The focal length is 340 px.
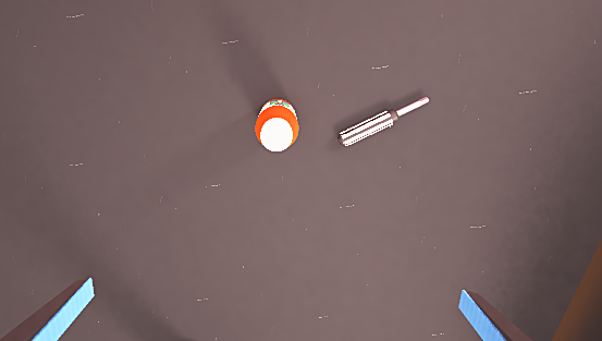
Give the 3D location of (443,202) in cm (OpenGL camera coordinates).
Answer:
(19.5, -4.3, -48.5)

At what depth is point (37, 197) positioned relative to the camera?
0.450m

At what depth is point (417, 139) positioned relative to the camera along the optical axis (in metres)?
0.457

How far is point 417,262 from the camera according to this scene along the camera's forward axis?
1.676 feet

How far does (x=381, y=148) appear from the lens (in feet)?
1.503

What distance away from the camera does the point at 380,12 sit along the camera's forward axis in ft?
1.345

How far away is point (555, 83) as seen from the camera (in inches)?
17.58

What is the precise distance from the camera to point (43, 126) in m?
0.423

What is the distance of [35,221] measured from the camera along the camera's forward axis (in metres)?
0.460
